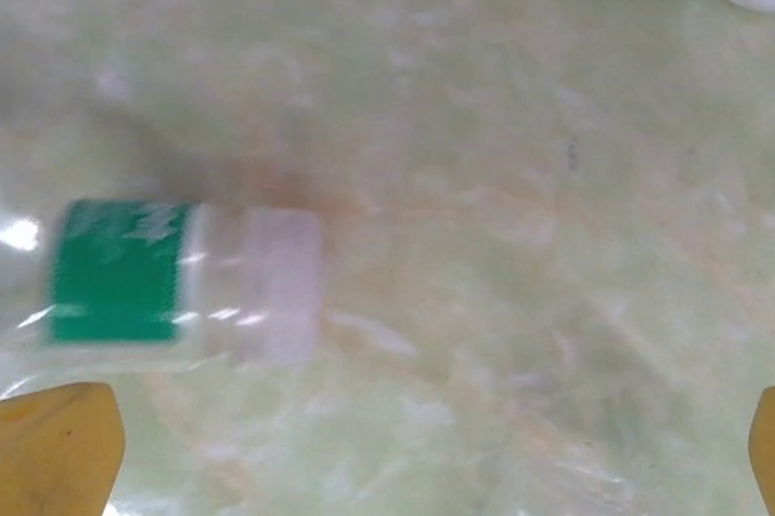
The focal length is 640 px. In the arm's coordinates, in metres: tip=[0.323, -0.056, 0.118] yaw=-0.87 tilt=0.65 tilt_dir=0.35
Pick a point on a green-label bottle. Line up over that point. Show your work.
Green-label bottle: pixel (136, 287)
Where the gripper would land: (349, 308)
Offset right in the image ≈ -0.053 m
Offset up in the image ≈ 0.010 m
Image right, in the arm's axes = (cos(yaw), sin(yaw)) = (cos(-0.87), sin(-0.87)) = (0.645, -0.764)
Image up, in the arm's axes = (-sin(yaw), cos(yaw)) = (0.764, 0.645)
Move = offset right × image right + offset up × image up = -0.053 × (0.645, -0.764) + 0.010 × (0.764, 0.645) = (-0.027, 0.047) m
Goal = tip + move = (0.323, -0.056) + (-0.027, 0.047) = (0.296, -0.009) m
Length of the move = √((-0.027)² + 0.047²) = 0.054 m
Lined up before the move (within 0.02 m)? 0.054 ≥ 0.02, so no
